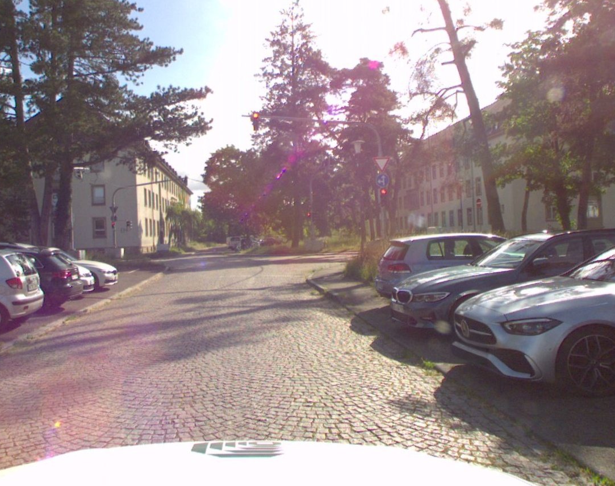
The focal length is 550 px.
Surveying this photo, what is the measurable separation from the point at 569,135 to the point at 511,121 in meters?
27.7

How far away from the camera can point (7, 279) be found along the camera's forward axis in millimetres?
9274

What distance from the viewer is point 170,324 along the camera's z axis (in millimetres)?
9875

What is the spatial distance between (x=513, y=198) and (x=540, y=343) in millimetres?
60320

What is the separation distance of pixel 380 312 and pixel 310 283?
6224mm

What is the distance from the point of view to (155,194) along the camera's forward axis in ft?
226

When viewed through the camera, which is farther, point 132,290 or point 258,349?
point 132,290

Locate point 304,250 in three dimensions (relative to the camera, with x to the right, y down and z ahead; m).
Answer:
(-0.71, 0.66, 48.10)

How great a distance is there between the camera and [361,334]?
9.11 m

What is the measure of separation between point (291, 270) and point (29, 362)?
18.8 meters

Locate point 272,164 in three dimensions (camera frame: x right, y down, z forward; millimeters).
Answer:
(-3651, -7185, 51070)

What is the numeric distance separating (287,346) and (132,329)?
3290mm

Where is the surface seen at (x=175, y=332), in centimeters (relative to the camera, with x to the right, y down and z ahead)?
(-228, 148, 906)

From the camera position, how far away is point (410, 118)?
28.6 metres

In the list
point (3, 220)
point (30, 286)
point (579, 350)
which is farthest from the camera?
point (3, 220)

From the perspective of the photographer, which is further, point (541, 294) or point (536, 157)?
point (536, 157)

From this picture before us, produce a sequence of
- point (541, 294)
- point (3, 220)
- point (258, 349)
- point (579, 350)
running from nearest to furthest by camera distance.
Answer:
point (579, 350) < point (541, 294) < point (258, 349) < point (3, 220)

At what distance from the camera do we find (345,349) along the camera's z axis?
7.60m

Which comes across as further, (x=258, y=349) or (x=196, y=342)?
(x=196, y=342)

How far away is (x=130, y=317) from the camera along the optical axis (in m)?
11.1

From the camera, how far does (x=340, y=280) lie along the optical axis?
59.4 ft

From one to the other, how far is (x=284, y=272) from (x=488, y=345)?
60.3ft

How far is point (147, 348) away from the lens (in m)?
7.70
